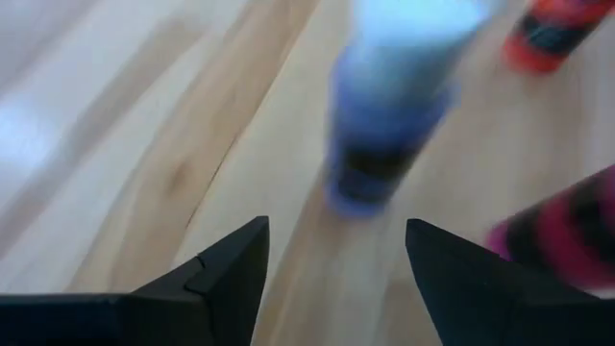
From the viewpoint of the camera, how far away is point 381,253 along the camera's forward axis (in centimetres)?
13.9

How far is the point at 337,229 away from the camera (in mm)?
143

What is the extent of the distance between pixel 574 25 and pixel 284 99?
0.482ft

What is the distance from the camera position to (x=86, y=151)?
0.156m

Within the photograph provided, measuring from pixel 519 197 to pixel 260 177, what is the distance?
12.7 centimetres

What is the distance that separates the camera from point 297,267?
0.136 meters

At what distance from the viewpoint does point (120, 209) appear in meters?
0.145

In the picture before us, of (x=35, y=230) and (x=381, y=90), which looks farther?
(x=35, y=230)

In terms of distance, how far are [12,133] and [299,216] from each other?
0.155 m

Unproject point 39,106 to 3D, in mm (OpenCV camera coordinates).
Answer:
(-146, -38, 166)

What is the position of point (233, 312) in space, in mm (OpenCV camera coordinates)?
(-18, 32, 72)

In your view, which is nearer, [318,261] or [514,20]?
[318,261]

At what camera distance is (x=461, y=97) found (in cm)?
17.4

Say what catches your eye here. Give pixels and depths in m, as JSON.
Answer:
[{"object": "red bottle", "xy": [553, 34], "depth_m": 0.156}, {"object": "blue bottle", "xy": [389, 115], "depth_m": 0.083}]

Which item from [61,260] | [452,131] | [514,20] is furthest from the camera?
[514,20]

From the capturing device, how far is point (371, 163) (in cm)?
10.4

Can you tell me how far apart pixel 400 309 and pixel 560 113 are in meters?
0.141

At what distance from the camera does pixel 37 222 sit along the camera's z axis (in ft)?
0.464
